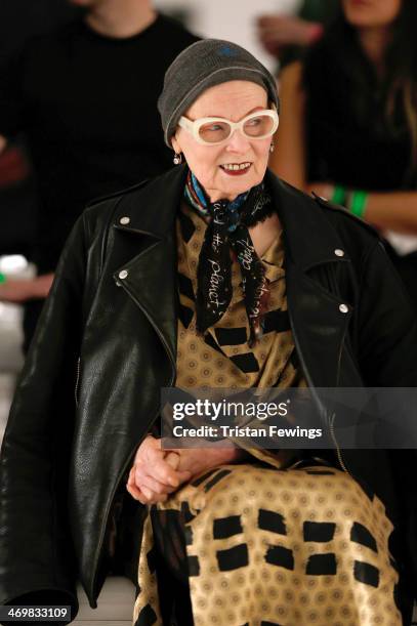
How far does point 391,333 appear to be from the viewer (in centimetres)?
472

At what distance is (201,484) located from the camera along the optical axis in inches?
160

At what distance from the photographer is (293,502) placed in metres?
3.94

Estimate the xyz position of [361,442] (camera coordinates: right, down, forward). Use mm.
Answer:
(347, 294, 4519)

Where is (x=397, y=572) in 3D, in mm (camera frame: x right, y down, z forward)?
(386, 531, 4066)

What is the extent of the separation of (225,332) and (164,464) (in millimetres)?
446

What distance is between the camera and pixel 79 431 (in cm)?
450

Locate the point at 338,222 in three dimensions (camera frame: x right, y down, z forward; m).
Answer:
(0.32, -0.22, 4.86)

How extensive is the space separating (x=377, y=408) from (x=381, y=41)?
74.8 inches

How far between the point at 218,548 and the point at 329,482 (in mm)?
311

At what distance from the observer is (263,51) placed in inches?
248

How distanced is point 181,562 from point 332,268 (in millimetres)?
896

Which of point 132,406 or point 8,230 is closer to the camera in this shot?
point 132,406

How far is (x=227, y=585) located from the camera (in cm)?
380

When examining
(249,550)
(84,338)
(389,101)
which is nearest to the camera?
(249,550)

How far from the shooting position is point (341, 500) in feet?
13.0

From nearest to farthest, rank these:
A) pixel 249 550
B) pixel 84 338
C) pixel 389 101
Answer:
1. pixel 249 550
2. pixel 84 338
3. pixel 389 101

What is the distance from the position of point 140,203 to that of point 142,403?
58 centimetres

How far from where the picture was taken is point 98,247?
15.5ft

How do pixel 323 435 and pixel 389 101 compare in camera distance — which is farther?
pixel 389 101

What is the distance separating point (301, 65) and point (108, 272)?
189cm

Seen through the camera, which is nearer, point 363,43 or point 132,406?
point 132,406

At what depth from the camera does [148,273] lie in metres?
4.48
